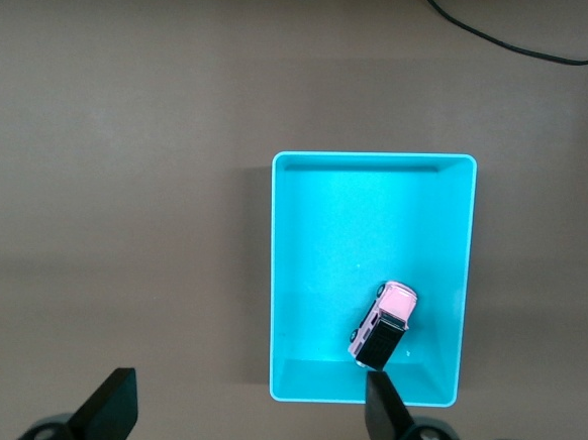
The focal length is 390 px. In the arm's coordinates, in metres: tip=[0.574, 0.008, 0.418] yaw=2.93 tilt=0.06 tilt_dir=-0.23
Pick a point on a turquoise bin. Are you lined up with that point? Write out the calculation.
Turquoise bin: at (363, 219)
Going straight down, the gripper lands at: (289, 244)
Gap right in the picture ≈ 0.109 m
Gap up in the picture ≈ 0.037 m
Picture right, in the arm's axes = (cos(yaw), sin(yaw)) = (cos(2.93), sin(2.93)) = (-0.978, 0.210)
Picture up, in the arm's axes = (-sin(yaw), cos(yaw)) = (-0.210, -0.978)
Move = gap right · picture right + gap up · picture up = 0.109 · (-0.978, 0.210) + 0.037 · (-0.210, -0.978) = (-0.114, -0.013) m
Target = tip + move = (0.574, 0.008) + (-0.114, -0.013) = (0.460, -0.005) m
Distance to move = √((-0.114)² + (-0.013)²) = 0.115 m
Lined up (within 0.02 m)? 0.115 ≥ 0.02, so no
